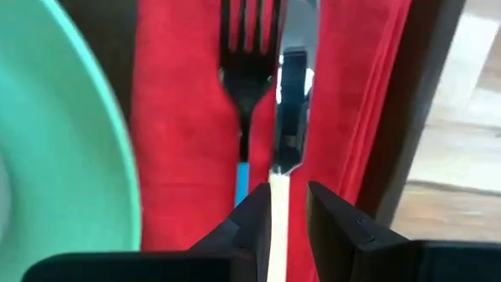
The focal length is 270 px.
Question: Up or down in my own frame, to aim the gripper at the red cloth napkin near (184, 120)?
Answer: The gripper should go up.

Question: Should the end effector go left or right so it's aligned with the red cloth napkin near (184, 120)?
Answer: Left.

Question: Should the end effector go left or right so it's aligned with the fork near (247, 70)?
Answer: Left.

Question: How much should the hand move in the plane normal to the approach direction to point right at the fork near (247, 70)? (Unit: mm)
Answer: Go 17 mm to the left and 44 mm up.

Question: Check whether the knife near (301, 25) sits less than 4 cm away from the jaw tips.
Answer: No

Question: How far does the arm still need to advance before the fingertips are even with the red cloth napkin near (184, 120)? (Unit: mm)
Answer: Approx. 35 mm.

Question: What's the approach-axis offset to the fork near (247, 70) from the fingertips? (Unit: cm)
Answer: Roughly 3.7 cm ahead of the tips.

